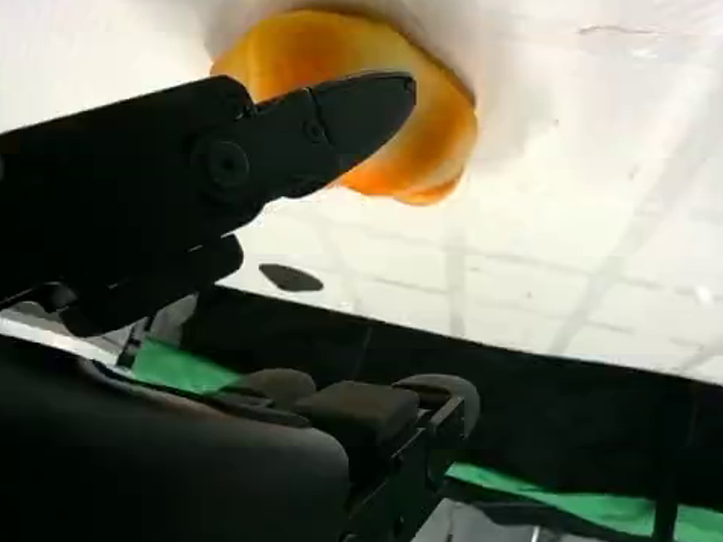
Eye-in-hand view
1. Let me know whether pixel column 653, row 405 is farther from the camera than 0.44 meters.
yes
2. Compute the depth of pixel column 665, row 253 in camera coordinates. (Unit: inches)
11.8
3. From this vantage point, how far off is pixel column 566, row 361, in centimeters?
82.1
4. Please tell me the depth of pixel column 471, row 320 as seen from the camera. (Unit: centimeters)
48.6
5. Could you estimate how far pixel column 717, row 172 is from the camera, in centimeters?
22.9
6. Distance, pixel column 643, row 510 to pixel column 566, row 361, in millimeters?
212
